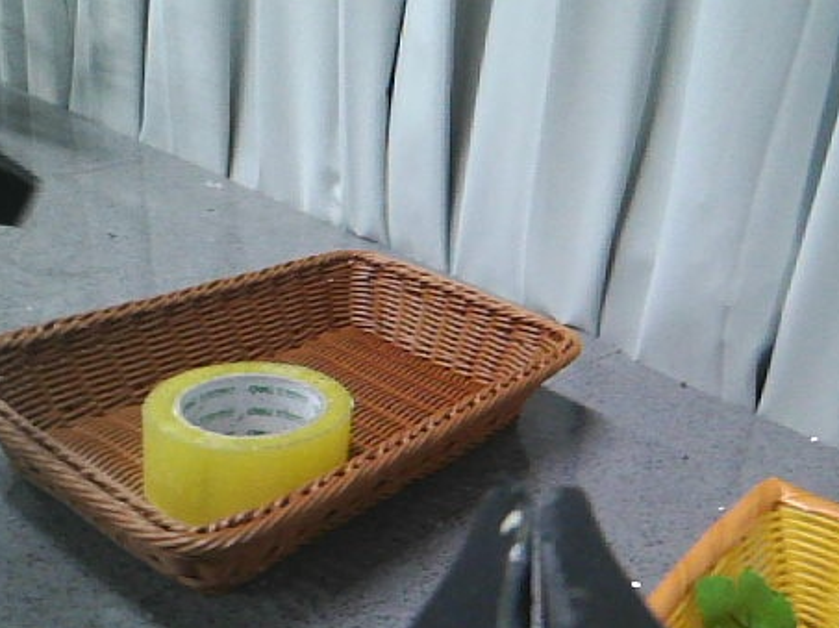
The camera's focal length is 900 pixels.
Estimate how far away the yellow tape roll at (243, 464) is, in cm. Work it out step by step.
Physical size ≈ 10.3 cm
Edges: (143, 444), (347, 444)
Apparent size = 347 - 143 = 204 px
Distance = focal length · physical size / apparent size = 900 · 10.3 / 204 = 45.4 cm
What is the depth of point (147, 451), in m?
0.475
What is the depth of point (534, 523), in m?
0.101
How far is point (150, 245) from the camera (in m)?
0.854
